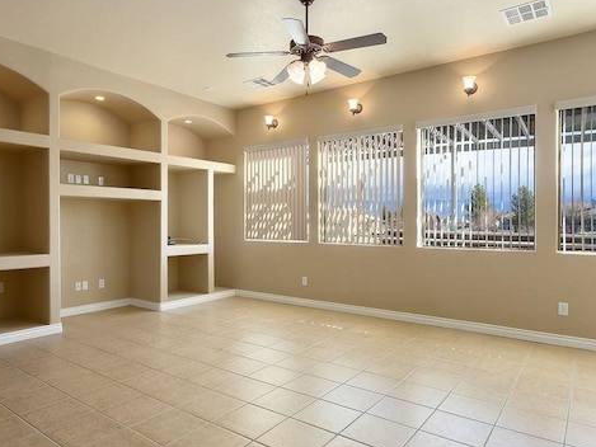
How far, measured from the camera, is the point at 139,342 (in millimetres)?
4473

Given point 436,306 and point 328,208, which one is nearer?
point 436,306

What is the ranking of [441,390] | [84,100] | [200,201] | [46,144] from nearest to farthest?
[441,390]
[46,144]
[84,100]
[200,201]

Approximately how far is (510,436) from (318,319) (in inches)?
126

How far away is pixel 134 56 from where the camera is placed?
16.2 ft

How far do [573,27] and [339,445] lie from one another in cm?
466

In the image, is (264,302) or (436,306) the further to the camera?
(264,302)

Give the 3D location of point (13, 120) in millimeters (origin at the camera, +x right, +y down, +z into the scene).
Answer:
(-3630, -1318, 5052)

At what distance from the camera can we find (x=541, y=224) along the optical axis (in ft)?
15.8

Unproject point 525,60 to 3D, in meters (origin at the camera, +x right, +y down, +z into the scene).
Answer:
(2.58, -1.86, 4.91)

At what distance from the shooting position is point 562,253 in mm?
4685

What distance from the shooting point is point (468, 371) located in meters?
3.81

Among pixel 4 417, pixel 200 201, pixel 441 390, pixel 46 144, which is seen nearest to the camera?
pixel 4 417

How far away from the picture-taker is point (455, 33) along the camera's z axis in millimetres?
4548

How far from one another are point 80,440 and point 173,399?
732 mm

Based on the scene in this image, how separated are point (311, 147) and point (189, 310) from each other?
3158 mm

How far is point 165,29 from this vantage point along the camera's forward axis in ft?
14.1

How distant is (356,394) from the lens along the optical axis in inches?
128

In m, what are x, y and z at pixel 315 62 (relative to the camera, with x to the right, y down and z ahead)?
(0.15, -1.40, 3.63)

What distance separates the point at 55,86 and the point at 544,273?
6.07 meters

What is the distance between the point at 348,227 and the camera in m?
6.25

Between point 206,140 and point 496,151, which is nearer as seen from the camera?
point 496,151

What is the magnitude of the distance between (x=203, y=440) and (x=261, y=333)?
244 cm
